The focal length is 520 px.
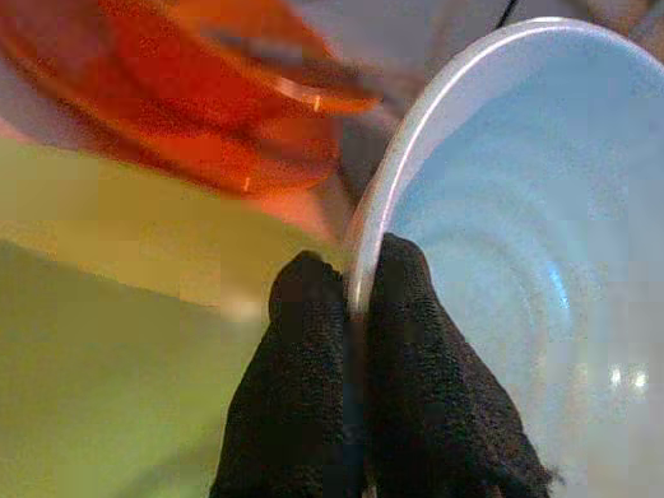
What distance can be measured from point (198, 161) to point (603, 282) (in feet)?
0.593

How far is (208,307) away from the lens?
189 mm

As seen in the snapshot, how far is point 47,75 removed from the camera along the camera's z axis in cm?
22.2

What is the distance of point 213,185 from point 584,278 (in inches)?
6.57

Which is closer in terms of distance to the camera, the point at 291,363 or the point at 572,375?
the point at 291,363

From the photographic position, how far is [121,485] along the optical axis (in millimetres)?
132

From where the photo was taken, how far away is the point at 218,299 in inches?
7.64

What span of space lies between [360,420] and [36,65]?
233mm

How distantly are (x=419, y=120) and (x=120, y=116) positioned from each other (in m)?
0.186

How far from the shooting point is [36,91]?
0.731 feet

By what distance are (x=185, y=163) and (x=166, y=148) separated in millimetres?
11

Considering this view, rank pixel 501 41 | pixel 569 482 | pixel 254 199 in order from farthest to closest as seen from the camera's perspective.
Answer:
pixel 254 199 → pixel 569 482 → pixel 501 41

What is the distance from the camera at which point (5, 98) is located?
0.209 meters

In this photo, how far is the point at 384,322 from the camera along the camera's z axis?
7.4cm

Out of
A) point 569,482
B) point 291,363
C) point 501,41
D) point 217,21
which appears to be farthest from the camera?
point 217,21

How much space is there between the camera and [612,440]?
0.539 feet

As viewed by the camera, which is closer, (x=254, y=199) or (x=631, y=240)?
(x=631, y=240)

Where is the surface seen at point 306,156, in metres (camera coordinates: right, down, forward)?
(-0.016, -0.059, 0.328)

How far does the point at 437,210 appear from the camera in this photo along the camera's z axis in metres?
0.143

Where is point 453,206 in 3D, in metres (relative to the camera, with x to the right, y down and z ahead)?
(0.034, -0.012, 0.147)

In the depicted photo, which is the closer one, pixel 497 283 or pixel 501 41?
pixel 501 41

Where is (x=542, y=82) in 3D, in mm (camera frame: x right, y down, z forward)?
(51, -41, 128)
